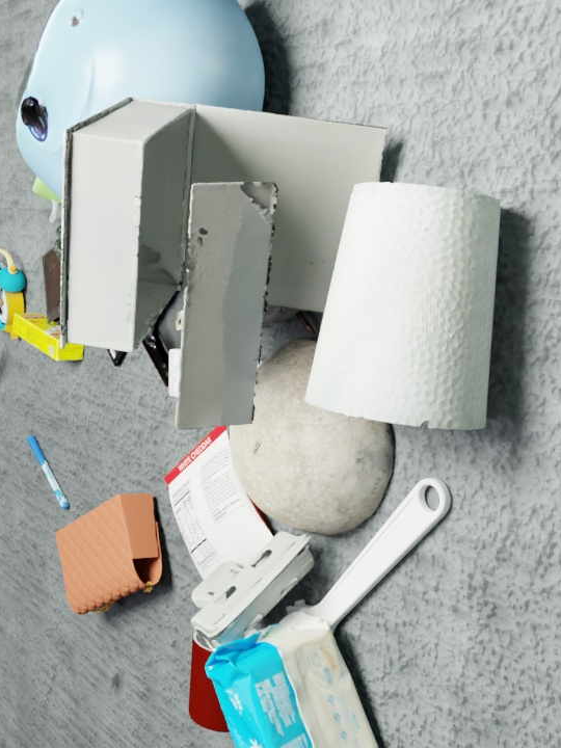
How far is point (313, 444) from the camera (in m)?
0.803
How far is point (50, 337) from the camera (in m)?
1.284
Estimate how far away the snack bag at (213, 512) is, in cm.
98.4
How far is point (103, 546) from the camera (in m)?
1.122
